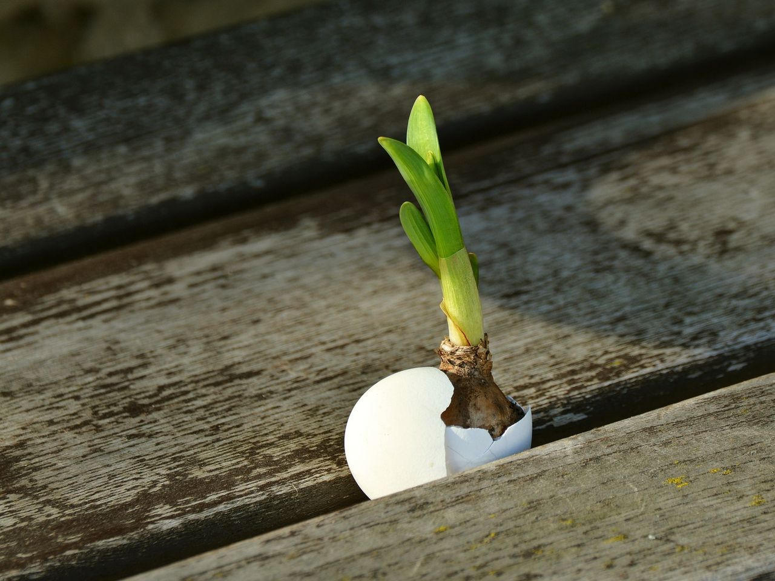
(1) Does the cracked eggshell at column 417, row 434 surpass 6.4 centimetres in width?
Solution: No.
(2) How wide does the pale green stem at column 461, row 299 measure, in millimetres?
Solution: roughly 11 millimetres
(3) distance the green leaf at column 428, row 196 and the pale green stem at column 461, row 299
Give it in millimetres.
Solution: Straight line: 34 millimetres.
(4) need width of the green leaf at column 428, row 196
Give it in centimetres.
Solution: Probably around 0.8 centimetres.
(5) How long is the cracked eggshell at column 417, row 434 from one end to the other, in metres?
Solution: About 0.056 metres, I think.
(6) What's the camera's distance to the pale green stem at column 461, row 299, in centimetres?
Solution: Roughly 33.2 centimetres from the viewpoint.
